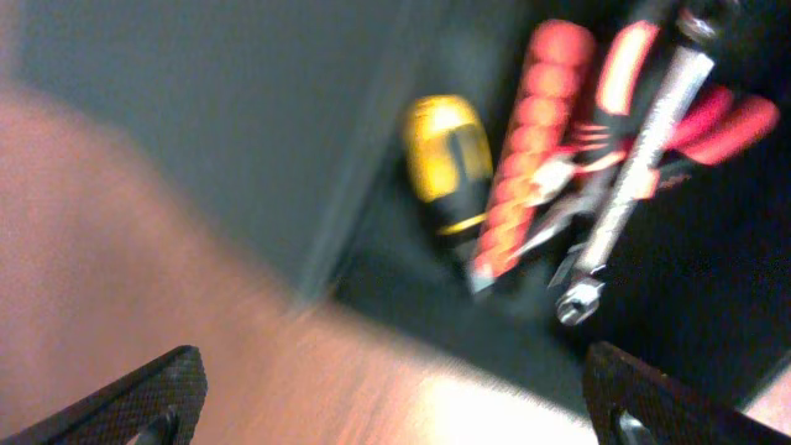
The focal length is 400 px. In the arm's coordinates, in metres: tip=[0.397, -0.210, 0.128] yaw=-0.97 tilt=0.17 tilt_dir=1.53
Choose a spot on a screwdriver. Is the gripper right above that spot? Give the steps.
Screwdriver: at (449, 155)
Where the gripper would land: (428, 206)
Gap right in the image ≈ 0.009 m
Gap up in the image ≈ 0.028 m
Image right, in the arm's axes = (cos(yaw), sin(yaw)) = (cos(-0.97), sin(-0.97)) = (0.565, -0.825)
Image up, in the arm's axes = (-sin(yaw), cos(yaw)) = (0.825, 0.565)
Move = gap right × image right + gap up × image up = 0.009 × (0.565, -0.825) + 0.028 × (0.825, 0.565) = (0.028, 0.008) m
New position = tip + move = (0.397, -0.210) + (0.028, 0.008) = (0.425, -0.202) m
Length of the move = √(0.028² + 0.008²) = 0.029 m
Lined up (within 0.02 m)? 0.029 ≥ 0.02, so no
